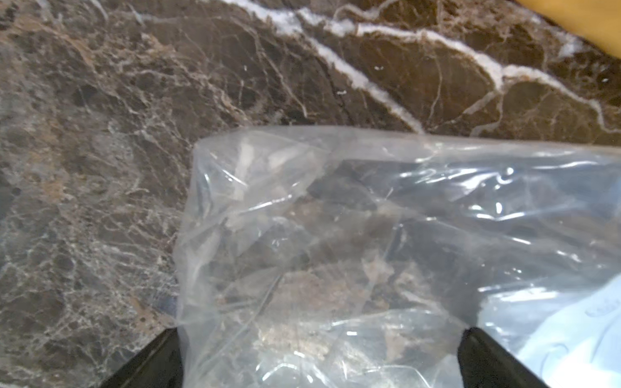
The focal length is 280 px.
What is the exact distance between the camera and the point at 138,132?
0.12 m

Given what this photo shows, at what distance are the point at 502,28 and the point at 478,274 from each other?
0.359ft

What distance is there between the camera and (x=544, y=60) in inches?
5.02

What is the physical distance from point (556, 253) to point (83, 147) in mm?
220

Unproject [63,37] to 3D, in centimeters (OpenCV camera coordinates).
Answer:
(-10.0, -6.0, 11.6)

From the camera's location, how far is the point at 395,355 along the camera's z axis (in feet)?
0.43

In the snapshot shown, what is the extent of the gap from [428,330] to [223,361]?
0.314ft

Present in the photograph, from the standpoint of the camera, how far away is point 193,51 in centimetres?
11.9

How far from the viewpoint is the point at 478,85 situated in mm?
127

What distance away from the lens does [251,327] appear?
0.13m

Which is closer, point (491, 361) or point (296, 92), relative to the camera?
point (491, 361)

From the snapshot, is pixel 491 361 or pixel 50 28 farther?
pixel 50 28

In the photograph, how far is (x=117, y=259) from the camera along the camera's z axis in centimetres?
12.3

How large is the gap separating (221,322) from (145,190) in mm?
63

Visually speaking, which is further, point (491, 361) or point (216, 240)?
point (216, 240)

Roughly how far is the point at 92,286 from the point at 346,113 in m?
0.13

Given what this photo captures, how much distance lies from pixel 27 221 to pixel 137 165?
49mm

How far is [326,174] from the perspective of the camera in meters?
0.12

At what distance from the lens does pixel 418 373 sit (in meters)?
0.13

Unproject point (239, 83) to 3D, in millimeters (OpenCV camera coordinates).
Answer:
(-30, -45, 121)

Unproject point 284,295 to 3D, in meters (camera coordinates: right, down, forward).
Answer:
(-0.012, 0.043, 0.128)
